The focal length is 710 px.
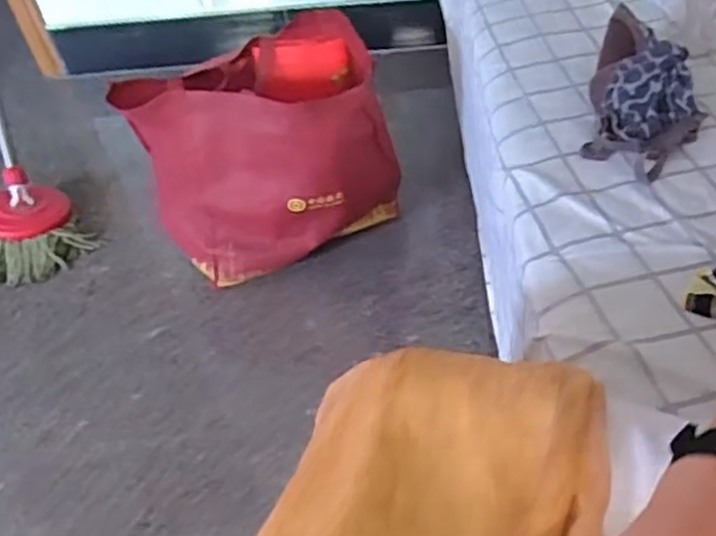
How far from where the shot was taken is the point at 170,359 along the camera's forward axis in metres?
1.22

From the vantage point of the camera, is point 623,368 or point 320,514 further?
point 623,368

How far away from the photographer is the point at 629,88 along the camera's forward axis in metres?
0.76

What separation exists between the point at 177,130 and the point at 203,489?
60.0 cm

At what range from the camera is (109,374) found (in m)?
1.22

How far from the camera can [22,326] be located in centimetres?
136.5

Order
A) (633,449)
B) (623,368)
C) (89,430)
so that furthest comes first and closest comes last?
(89,430) → (623,368) → (633,449)

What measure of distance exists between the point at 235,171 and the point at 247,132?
8.5cm

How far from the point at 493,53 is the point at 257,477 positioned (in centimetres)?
67.3

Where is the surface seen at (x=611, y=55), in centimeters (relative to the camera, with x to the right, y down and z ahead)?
(31.5, -26.4, 84.8)

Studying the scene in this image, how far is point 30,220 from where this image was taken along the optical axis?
151.9 cm

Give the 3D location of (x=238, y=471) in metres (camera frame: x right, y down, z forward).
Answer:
(-0.159, 0.282, 1.024)

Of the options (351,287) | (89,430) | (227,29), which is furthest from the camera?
(227,29)

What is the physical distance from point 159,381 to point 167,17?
4.551 feet

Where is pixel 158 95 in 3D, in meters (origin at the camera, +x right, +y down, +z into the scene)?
(-0.311, -0.277, 1.209)

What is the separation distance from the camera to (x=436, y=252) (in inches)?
51.98

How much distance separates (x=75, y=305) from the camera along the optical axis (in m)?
1.37

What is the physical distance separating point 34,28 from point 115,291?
44.21 inches

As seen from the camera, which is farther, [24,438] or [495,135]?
[24,438]

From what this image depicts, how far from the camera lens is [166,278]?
1.37 metres

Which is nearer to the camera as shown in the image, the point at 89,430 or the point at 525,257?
the point at 525,257

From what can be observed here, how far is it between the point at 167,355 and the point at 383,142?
0.51m

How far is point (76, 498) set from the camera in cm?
104.7
